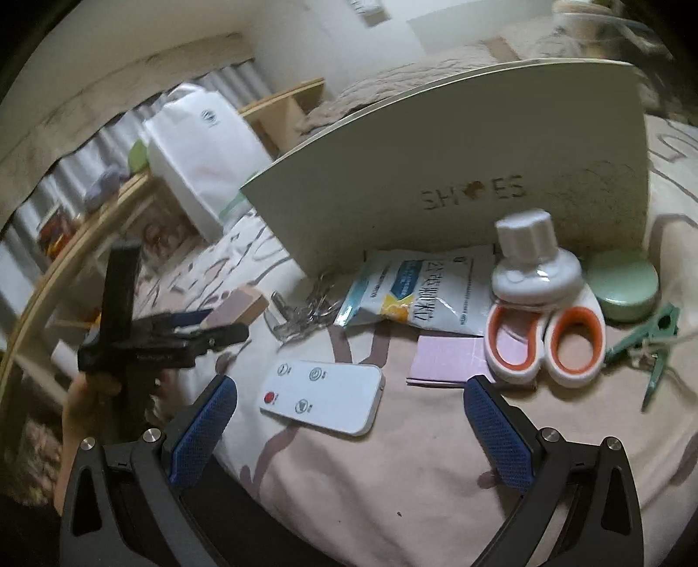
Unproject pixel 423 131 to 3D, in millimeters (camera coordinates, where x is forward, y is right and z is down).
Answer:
(120, 39, -90)

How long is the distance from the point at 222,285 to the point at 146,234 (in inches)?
22.03

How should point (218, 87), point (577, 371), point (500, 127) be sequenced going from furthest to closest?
point (218, 87) → point (500, 127) → point (577, 371)

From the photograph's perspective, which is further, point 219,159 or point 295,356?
point 219,159

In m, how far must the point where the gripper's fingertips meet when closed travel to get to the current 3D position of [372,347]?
0.032

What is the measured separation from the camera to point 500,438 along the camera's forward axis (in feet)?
0.236

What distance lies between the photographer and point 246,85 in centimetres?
105.3

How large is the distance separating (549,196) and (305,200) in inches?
6.64

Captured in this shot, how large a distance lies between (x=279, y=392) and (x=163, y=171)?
2.047ft

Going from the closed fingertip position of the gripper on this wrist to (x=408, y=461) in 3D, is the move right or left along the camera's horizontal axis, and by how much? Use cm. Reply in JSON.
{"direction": "right", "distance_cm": 2.4}

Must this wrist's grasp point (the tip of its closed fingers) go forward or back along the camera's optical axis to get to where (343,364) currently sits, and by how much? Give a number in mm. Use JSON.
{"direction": "forward", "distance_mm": 23}

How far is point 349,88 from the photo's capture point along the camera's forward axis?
802mm

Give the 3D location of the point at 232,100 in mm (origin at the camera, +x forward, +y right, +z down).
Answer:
(1005, -616, -1035)

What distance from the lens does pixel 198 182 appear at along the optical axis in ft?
1.652

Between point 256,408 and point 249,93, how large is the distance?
1.575m

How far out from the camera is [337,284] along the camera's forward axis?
23.1 centimetres

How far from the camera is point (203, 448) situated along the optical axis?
0.072m

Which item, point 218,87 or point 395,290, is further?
point 218,87

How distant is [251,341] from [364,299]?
12.3 centimetres

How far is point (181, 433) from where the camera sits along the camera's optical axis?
0.212 feet

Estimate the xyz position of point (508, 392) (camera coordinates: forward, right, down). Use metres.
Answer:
(0.099, 0.068, 0.040)

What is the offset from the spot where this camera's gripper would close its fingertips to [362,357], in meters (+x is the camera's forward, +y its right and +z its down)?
(0.028, 0.005, -0.003)

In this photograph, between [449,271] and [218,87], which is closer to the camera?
[449,271]

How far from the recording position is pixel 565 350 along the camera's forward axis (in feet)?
0.297

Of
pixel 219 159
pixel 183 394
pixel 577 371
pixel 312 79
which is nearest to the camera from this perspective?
pixel 577 371

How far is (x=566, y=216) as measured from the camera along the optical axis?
0.114 meters

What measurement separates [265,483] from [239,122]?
0.792 metres
